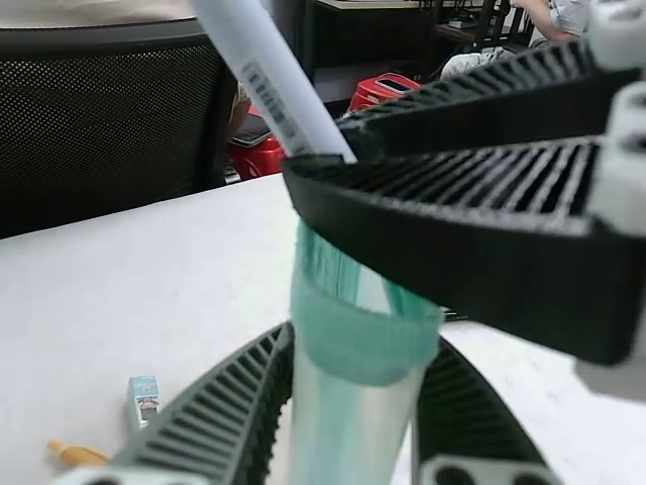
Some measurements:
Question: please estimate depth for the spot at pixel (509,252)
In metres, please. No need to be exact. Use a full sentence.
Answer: The camera is separated from the spot at pixel (509,252) by 0.07 metres.

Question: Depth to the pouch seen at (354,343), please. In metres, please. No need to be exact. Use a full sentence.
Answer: The estimated depth of the pouch seen at (354,343) from the camera is 0.09 metres.

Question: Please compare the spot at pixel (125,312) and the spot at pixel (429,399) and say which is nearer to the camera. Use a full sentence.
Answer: Measured from the camera, the closer of the spot at pixel (125,312) and the spot at pixel (429,399) is the spot at pixel (429,399).

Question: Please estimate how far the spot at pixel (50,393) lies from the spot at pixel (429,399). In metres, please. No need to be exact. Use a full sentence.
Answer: The 3D distance between the spot at pixel (50,393) and the spot at pixel (429,399) comes to 0.30 metres.

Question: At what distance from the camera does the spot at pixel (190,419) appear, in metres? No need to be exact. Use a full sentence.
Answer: The spot at pixel (190,419) sits 0.09 metres from the camera.

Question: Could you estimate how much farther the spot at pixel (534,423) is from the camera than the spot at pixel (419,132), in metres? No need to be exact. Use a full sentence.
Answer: The additional distance from the camera to the spot at pixel (534,423), beyond the spot at pixel (419,132), is 0.18 metres.

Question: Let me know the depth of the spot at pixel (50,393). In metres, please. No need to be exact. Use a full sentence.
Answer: The distance from the camera to the spot at pixel (50,393) is 0.31 metres.

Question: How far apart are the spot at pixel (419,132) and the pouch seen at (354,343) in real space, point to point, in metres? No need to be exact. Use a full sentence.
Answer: The direct distance between the spot at pixel (419,132) and the pouch seen at (354,343) works out to 0.06 metres.

